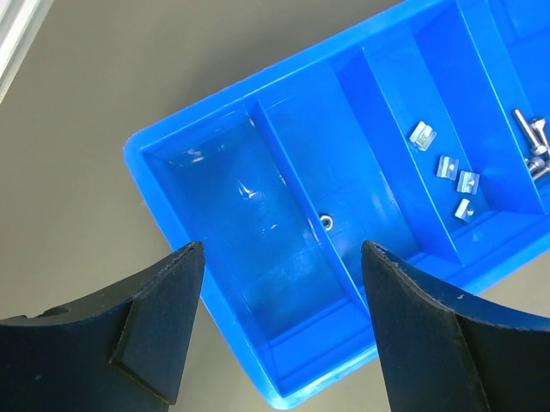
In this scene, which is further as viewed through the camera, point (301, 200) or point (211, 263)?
point (301, 200)

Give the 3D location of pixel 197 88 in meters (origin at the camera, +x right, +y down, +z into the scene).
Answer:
(-0.068, -0.098, 0.278)

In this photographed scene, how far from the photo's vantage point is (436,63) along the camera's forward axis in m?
0.288

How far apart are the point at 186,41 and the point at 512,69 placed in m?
0.299

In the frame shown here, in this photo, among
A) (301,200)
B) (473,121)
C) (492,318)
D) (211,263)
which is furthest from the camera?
(473,121)

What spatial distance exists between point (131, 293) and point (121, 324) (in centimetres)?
1.3

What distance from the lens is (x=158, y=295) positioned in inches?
3.81

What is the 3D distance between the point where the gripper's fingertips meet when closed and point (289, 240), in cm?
14.4

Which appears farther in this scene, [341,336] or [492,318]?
[341,336]

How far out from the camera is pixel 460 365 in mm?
65

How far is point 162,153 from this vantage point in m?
0.231

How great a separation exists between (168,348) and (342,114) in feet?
0.794

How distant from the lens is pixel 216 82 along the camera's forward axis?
0.280 metres

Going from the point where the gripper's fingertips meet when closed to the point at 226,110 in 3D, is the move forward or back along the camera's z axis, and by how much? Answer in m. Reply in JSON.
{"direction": "forward", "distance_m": 0.061}

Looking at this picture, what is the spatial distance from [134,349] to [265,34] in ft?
0.892

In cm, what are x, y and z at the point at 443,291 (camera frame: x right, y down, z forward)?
(4.3, 2.3, 8.9)

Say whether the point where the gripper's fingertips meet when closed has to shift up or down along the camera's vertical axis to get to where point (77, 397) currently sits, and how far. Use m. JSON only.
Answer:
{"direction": "down", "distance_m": 0.018}

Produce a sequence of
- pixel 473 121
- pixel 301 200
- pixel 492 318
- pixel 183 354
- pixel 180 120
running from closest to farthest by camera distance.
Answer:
1. pixel 492 318
2. pixel 183 354
3. pixel 180 120
4. pixel 301 200
5. pixel 473 121

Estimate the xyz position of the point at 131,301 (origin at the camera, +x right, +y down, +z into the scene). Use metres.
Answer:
(-0.036, 0.023, 0.082)

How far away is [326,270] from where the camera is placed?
0.299m

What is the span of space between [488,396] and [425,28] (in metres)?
0.298

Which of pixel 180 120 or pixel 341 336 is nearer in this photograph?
pixel 180 120

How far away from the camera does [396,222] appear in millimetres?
305

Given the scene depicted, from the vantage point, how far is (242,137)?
0.281 m

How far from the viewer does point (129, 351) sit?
7.9 centimetres

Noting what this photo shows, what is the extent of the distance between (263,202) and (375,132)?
0.110 m

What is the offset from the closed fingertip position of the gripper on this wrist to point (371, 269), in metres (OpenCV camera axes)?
(0.035, 0.005, -0.018)
